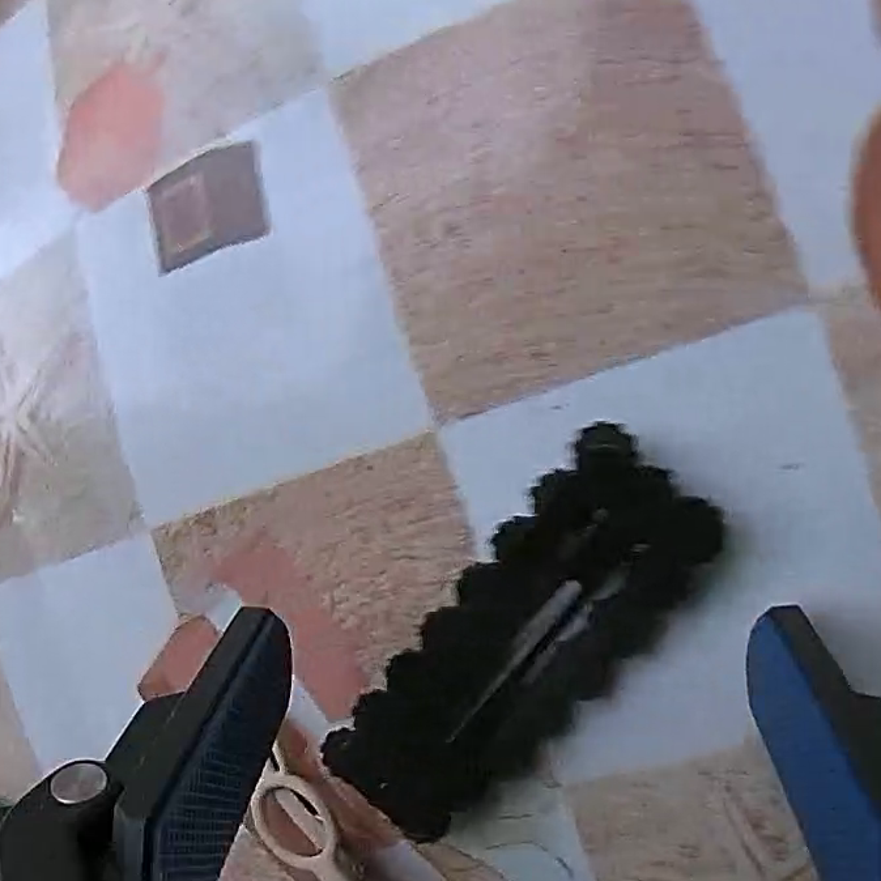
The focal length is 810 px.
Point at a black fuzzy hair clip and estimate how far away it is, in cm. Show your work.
Location: (574, 588)
Edge pixels: (457, 581), (591, 696)
Span in pixels = sqrt((591 - 457)**2 + (696 - 581)**2) = 177 px
True span ~ 2.9 cm
Distance from the camera = focal length * true span / span in pixels = 810 * 2.9 / 177 = 13.3 cm
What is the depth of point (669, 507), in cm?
11.4
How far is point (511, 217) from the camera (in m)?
0.128
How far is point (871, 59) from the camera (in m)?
0.113
